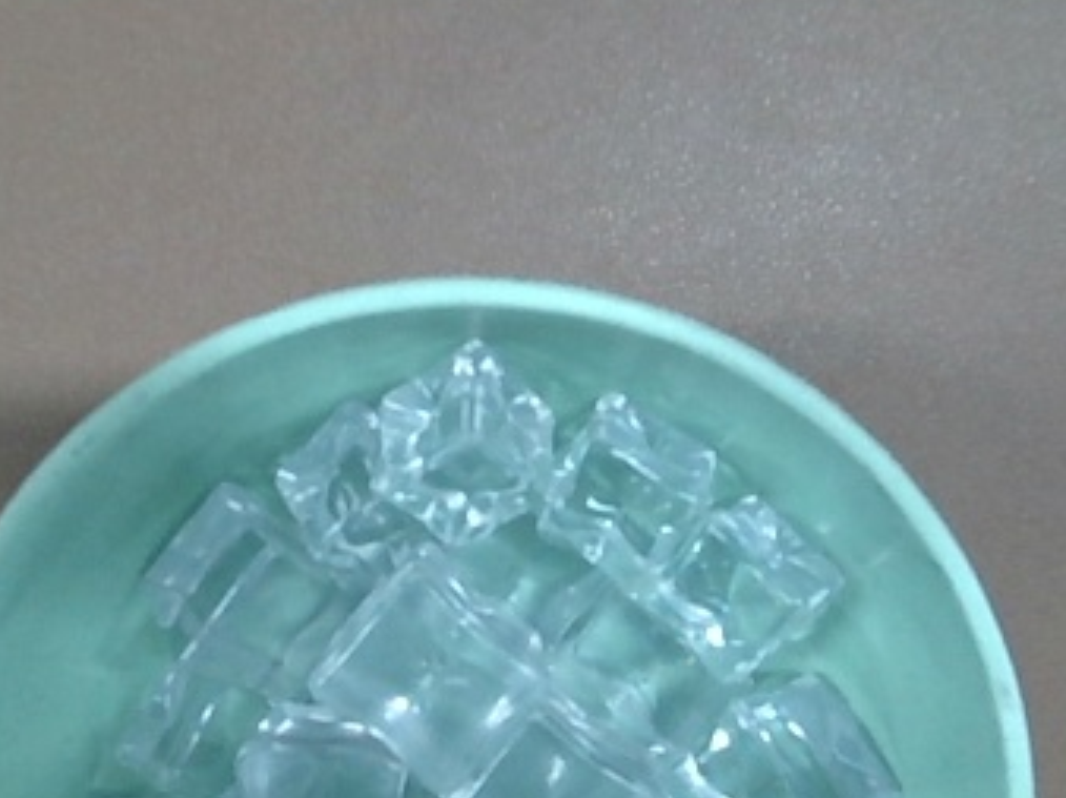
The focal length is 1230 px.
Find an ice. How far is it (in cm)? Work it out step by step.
Position in the image: (465, 433)
Opposite edges: (401, 388), (529, 510)
Span in the image = √((529 − 401)² + (510 − 388)²) = 177 px
Real span ≈ 2.4 cm
Distance from the camera = focal length × real span / span in the image = 1230 × 2.4 / 177 = 16.7 cm
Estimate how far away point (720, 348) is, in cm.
13.5
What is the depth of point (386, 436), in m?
0.164
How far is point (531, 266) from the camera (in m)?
0.189
